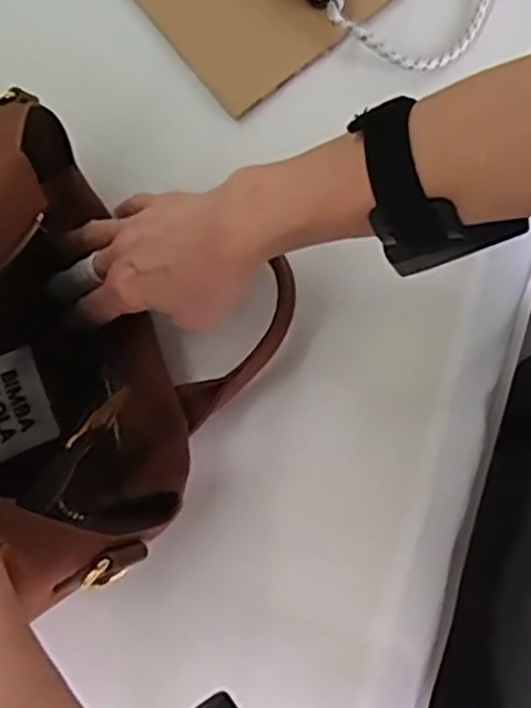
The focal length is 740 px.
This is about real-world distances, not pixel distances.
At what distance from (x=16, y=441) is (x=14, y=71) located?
27.6cm

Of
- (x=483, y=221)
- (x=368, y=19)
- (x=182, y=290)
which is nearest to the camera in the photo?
(x=483, y=221)

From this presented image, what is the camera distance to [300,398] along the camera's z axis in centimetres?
43.2

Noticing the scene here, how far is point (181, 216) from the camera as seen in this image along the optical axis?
0.37 m

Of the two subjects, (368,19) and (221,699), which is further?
(368,19)

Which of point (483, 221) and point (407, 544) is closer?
point (483, 221)

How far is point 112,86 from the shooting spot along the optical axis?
509 mm

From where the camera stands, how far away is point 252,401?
1.412ft

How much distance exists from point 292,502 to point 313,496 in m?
0.01

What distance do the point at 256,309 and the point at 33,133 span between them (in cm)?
16.3

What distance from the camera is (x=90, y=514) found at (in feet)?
1.16

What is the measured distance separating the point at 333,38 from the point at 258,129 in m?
0.08

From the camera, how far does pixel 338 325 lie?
0.43 metres

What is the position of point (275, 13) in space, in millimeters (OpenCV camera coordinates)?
(7, -224, 474)

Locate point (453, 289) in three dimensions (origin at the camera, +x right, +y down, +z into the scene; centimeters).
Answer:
(11.2, -3.8, 42.6)

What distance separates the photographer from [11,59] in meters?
0.55

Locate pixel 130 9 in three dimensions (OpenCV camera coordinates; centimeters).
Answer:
(-9.2, -23.7, 50.3)

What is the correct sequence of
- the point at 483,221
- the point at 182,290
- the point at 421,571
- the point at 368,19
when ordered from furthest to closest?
the point at 368,19 > the point at 421,571 > the point at 182,290 > the point at 483,221

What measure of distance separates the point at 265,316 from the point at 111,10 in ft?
0.85

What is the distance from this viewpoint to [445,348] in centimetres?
42.9

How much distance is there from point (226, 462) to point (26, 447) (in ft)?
0.38

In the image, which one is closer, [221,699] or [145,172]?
[221,699]

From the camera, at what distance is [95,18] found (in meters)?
0.51
